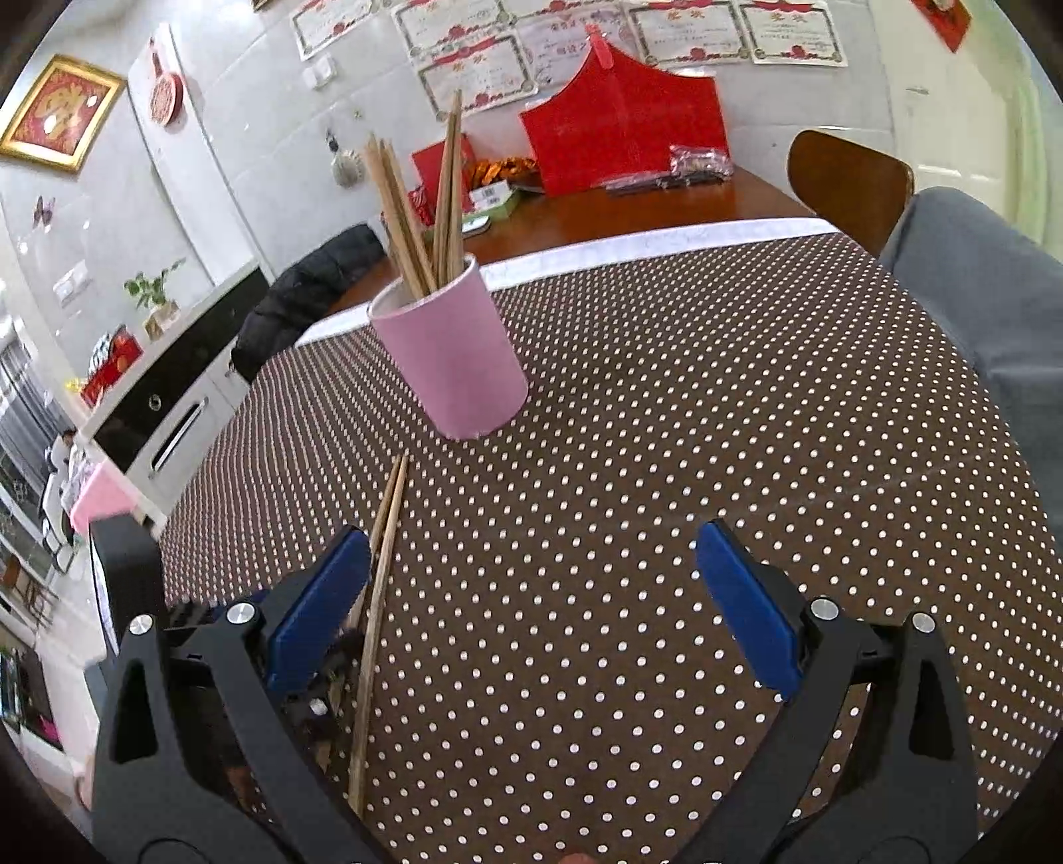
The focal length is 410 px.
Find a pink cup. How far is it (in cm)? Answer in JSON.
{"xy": [448, 343], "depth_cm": 24.6}
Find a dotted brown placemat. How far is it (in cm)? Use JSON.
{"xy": [566, 694], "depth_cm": 14.7}
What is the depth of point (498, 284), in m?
0.48
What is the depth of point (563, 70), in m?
0.72
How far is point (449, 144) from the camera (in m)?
0.24
